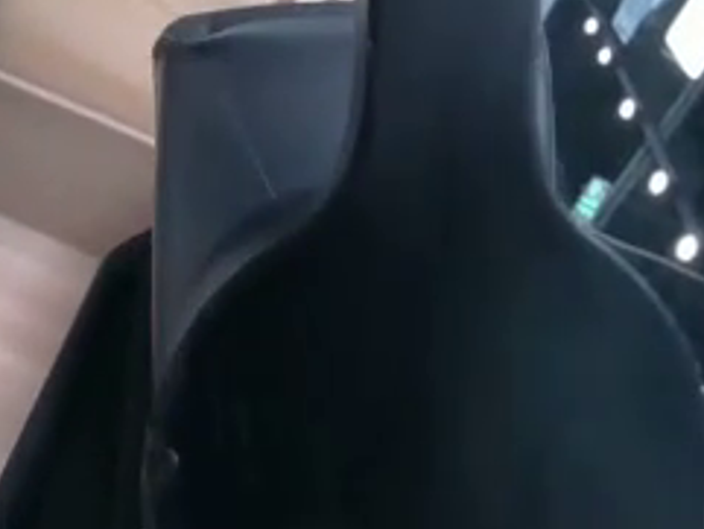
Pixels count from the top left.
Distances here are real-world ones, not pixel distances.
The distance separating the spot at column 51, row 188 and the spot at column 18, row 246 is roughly 66mm.
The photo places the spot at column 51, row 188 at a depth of 912mm.
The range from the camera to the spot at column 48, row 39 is 873mm.
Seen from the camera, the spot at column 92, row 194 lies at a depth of 910mm.
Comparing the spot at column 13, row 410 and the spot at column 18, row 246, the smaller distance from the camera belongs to the spot at column 13, row 410.
